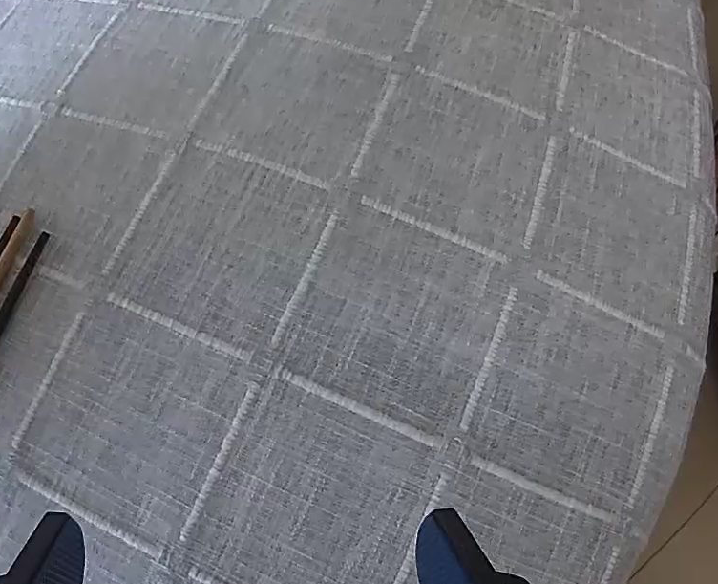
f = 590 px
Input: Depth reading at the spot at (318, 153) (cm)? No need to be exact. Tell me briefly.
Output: Roughly 23 cm.
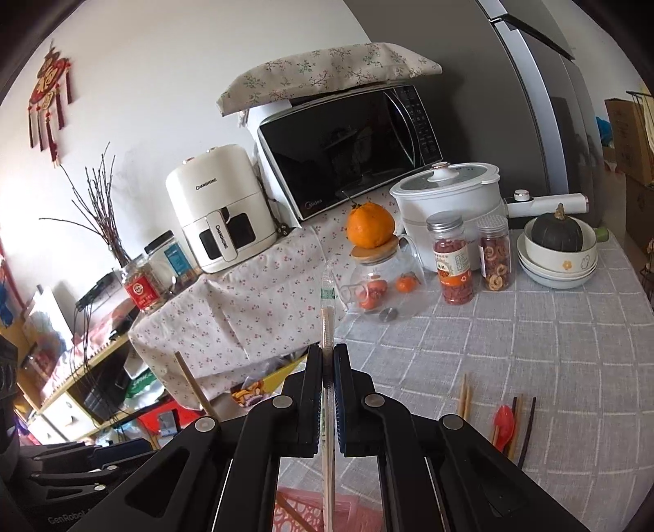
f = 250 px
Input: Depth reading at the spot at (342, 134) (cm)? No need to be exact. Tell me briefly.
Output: Roughly 51 cm.
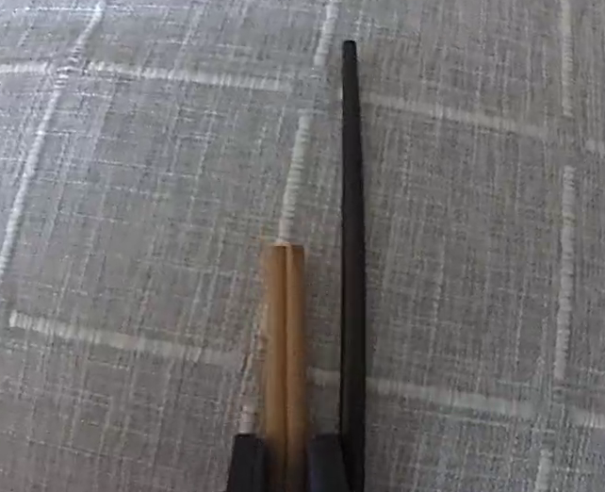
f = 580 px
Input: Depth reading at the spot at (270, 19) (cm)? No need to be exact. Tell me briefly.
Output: Roughly 16 cm.
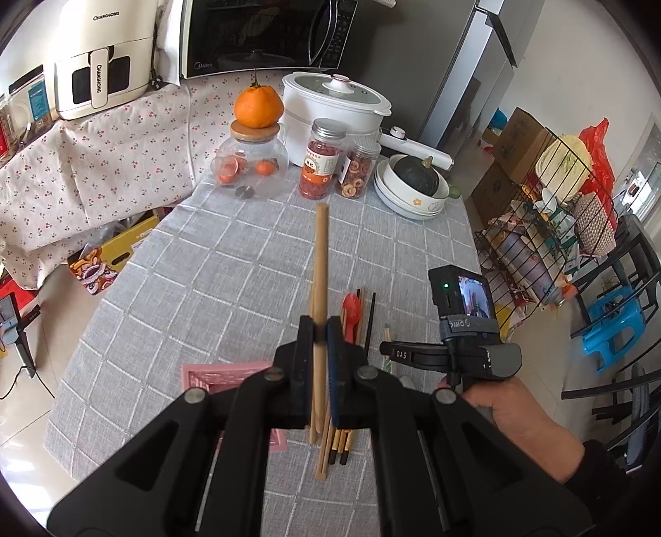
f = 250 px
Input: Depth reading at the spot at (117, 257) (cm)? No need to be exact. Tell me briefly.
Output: Roughly 48 cm.
